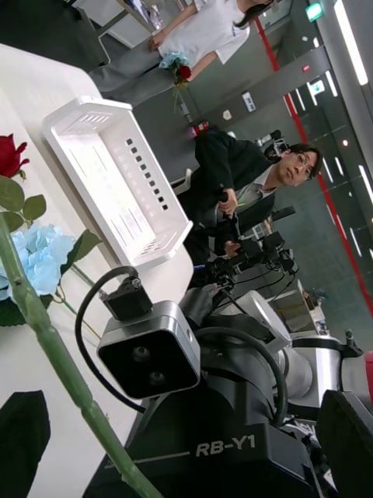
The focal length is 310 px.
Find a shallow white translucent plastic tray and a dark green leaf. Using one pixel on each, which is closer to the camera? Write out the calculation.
Shallow white translucent plastic tray: pixel (105, 154), depth ≈ 80.2 cm
Dark green leaf: pixel (36, 206), depth ≈ 48.5 cm
Comparison: 48.5 < 80.2
Closer to the camera: dark green leaf
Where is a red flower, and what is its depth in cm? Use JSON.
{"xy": [11, 163], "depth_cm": 46.8}
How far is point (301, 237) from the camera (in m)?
4.998
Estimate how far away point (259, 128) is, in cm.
498.0
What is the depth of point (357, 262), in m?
4.767
